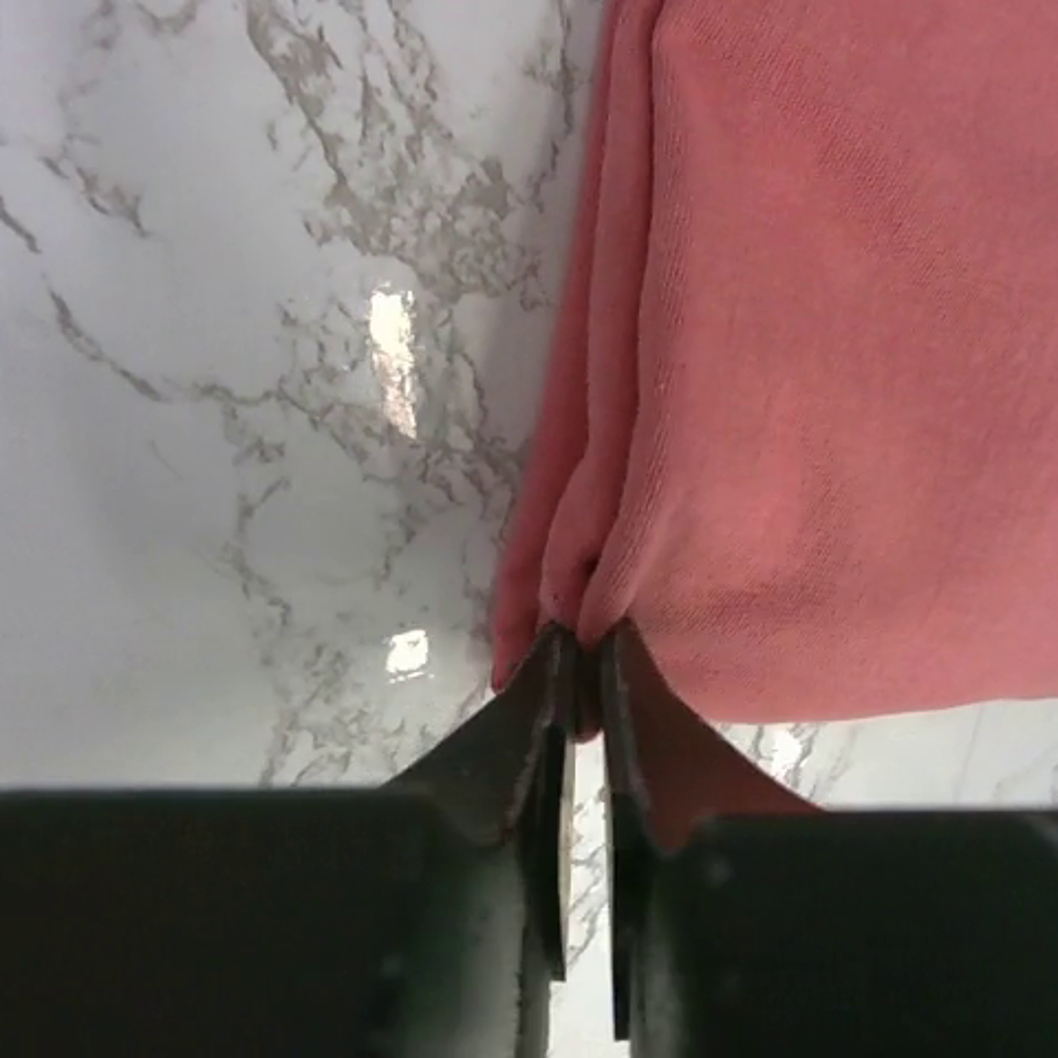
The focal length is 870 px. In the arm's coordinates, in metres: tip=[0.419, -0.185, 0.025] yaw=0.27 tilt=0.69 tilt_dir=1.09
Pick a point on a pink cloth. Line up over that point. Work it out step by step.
Pink cloth: at (915, 355)
Where the gripper would land: (549, 607)
Gap right in the image ≈ 0.073 m
Gap up in the image ≈ 0.041 m
Image right, in the arm's axes = (cos(yaw), sin(yaw)) = (cos(0.27), sin(0.27)) = (0.964, 0.267)
Image up, in the arm's axes = (-sin(yaw), cos(yaw)) = (-0.267, 0.964)
Move = gap right × image right + gap up × image up = 0.073 × (0.964, 0.267) + 0.041 × (-0.267, 0.964) = (0.059, 0.059) m
New position = tip + move = (0.419, -0.185) + (0.059, 0.059) = (0.478, -0.126) m
Distance to move = √(0.059² + 0.059²) = 0.083 m
Lined up already (within 0.02 m)? 0.083 ≥ 0.02, so no
